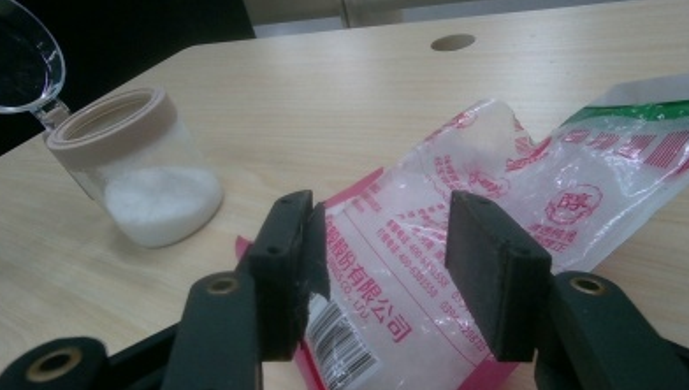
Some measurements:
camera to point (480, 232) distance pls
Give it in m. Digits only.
0.082
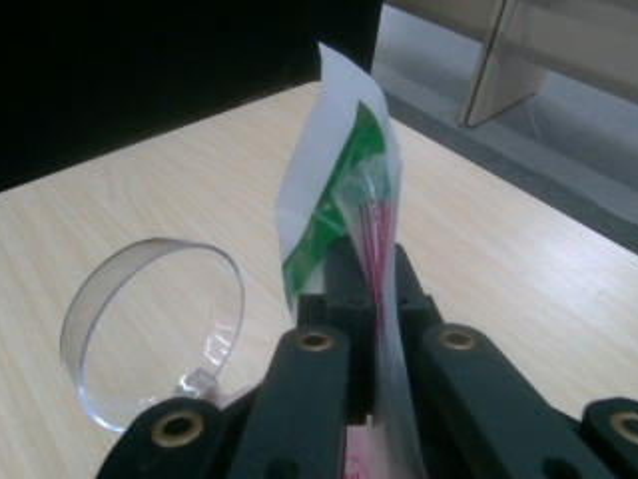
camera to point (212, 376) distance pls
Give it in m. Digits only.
0.203
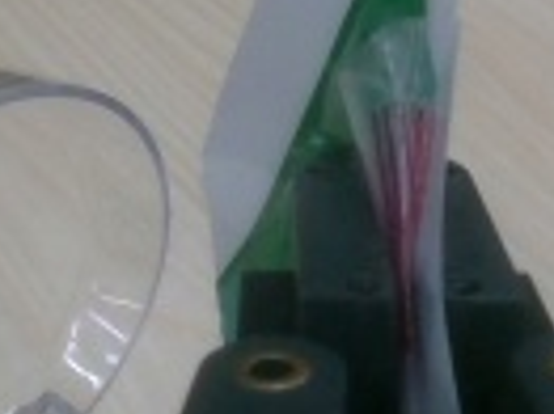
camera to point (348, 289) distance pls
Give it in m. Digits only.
0.082
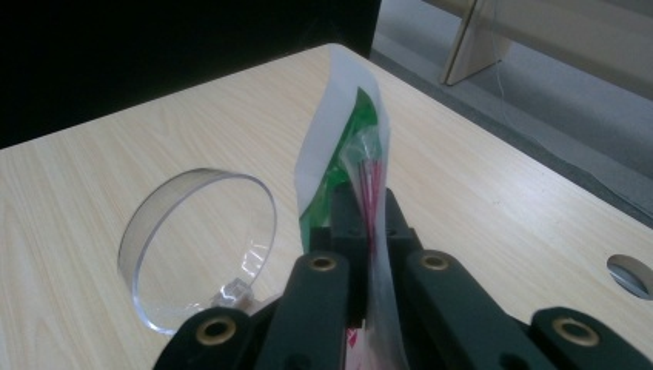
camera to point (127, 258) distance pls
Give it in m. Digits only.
0.129
